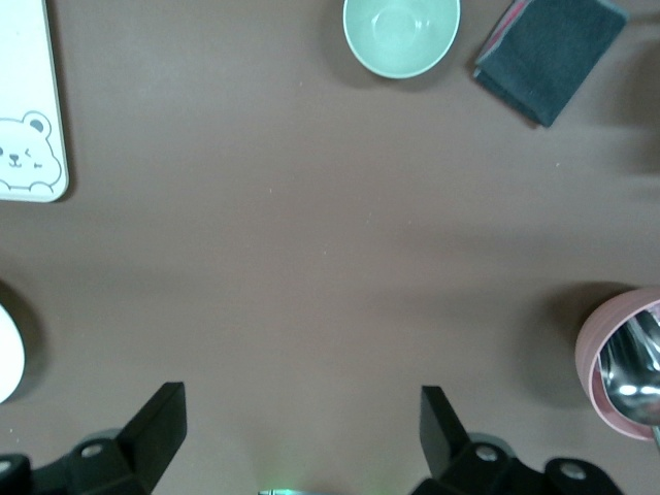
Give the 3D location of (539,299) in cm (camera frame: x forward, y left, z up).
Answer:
(53.7, -28.0, -6.8)

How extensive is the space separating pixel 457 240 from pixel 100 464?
1.568ft

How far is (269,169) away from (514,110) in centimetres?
30.6

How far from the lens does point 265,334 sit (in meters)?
0.561

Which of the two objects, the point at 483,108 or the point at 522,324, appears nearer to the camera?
the point at 483,108

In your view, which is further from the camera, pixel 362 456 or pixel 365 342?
pixel 362 456

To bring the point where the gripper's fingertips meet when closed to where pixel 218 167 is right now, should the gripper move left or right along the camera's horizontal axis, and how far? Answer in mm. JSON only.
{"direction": "left", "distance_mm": 134}

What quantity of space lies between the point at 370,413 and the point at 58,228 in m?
0.507

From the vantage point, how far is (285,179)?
50.5 centimetres

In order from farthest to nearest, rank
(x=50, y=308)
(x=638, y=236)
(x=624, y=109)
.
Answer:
(x=50, y=308) > (x=638, y=236) > (x=624, y=109)

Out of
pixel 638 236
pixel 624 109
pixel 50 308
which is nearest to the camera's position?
pixel 624 109

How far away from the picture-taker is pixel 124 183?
511 mm

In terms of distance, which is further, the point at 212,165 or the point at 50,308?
the point at 50,308

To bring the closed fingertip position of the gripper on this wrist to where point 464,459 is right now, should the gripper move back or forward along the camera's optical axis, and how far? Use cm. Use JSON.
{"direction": "back", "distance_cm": 6.1}

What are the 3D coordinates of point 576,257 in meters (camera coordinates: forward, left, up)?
(0.521, -0.321, -0.011)

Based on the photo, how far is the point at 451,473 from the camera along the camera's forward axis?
9.7 cm

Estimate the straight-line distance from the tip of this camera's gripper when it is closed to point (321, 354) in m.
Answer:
0.413

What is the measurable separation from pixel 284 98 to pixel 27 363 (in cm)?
53.7

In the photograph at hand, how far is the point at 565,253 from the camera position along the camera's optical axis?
52.0 centimetres

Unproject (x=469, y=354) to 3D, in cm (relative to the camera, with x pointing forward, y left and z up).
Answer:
(56.1, -19.3, -14.8)

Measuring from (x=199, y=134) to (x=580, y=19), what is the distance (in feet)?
1.502

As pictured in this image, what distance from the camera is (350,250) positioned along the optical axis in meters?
0.526

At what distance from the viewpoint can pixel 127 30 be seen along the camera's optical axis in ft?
1.525

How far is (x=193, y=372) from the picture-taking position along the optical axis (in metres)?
0.580

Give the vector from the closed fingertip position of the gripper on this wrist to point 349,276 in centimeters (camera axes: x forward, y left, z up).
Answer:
(37.2, -3.3, 2.3)

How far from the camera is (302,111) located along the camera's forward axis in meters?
0.483

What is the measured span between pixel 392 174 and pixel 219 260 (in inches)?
9.98
